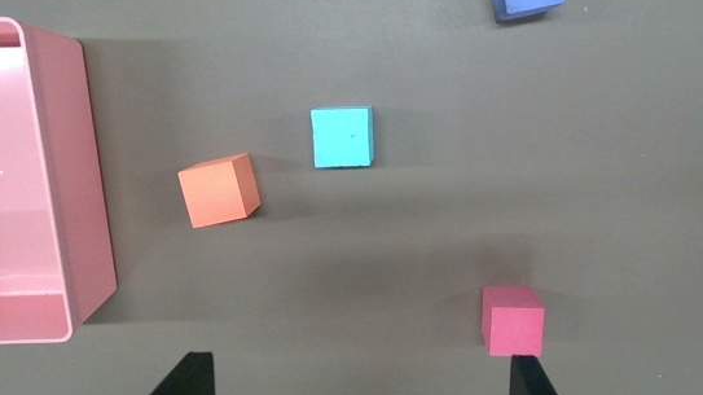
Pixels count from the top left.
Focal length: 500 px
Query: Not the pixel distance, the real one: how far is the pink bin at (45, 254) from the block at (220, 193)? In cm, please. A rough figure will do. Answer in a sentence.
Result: Taking depth into account, the pink bin at (45, 254) and the block at (220, 193) are 26cm apart.
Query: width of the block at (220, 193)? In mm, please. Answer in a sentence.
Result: The estimated width of the block at (220, 193) is 78mm.
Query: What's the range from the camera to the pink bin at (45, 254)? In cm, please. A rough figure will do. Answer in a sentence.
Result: The pink bin at (45, 254) is at a depth of 60cm.
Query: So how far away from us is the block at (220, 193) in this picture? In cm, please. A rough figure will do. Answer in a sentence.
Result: Seen from the camera, the block at (220, 193) lies at a depth of 52cm.
